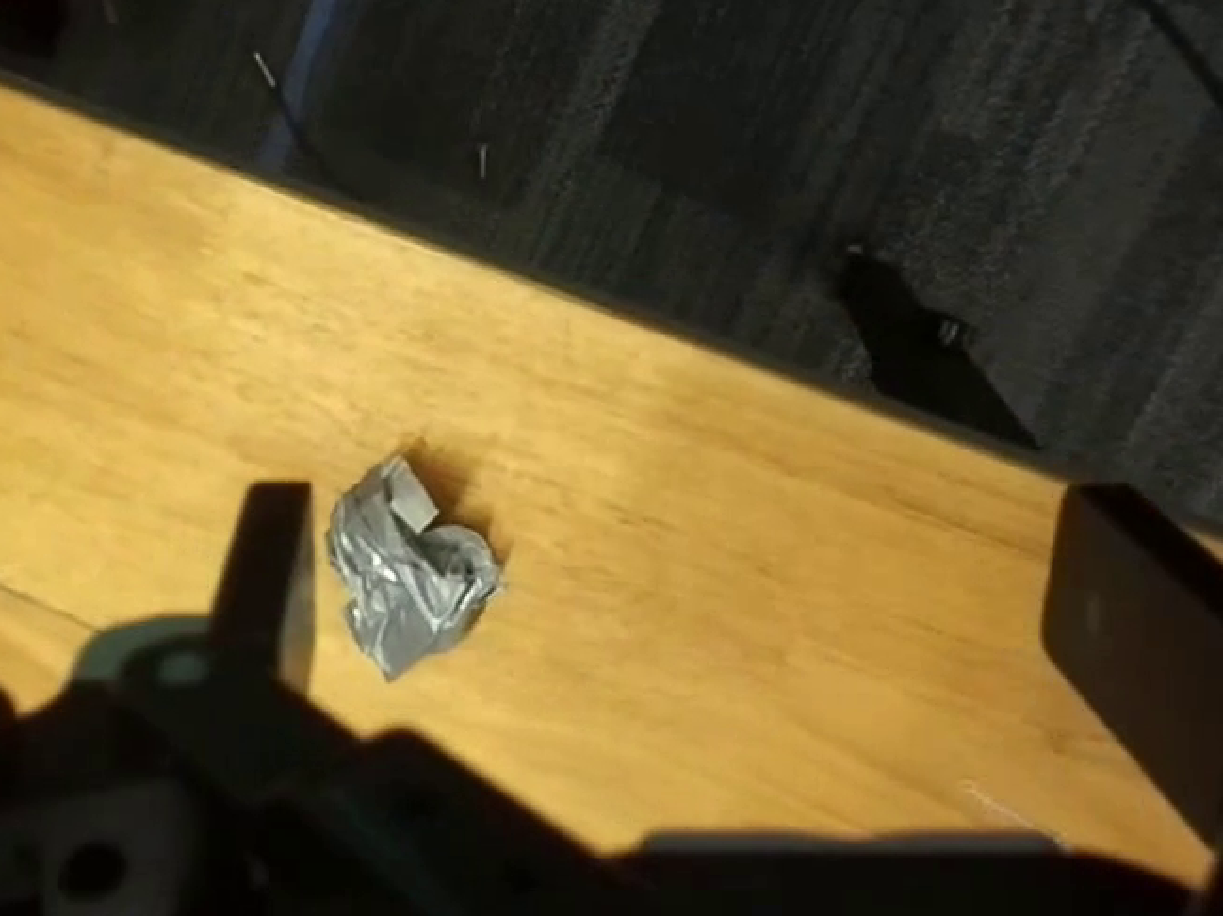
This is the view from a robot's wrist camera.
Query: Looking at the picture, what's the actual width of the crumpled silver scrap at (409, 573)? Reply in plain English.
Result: I'd put it at 0.05 meters.
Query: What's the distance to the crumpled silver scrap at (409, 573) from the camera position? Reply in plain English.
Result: It's roughly 0.36 meters from the lens.
